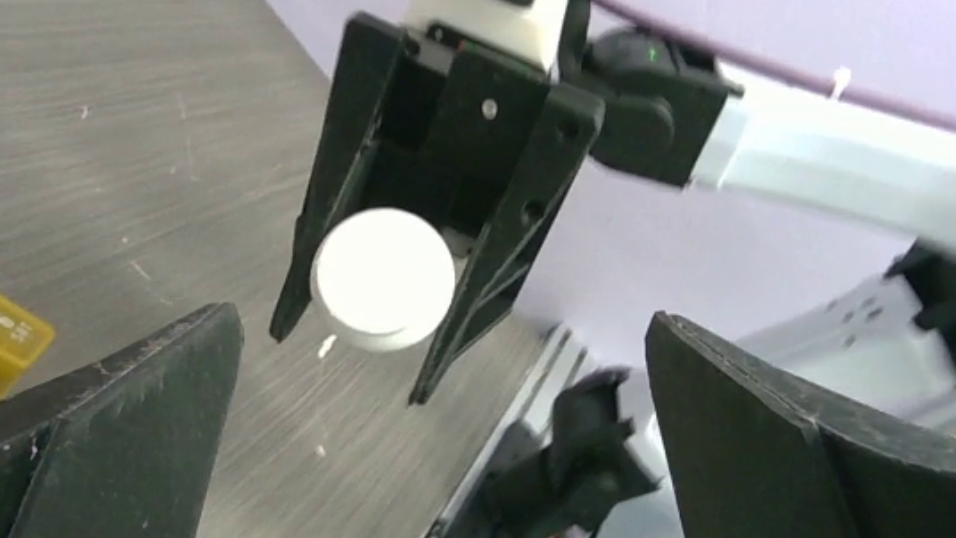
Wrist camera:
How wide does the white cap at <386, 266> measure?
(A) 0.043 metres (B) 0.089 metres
A
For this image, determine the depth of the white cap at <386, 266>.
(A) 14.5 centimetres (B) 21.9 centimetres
B
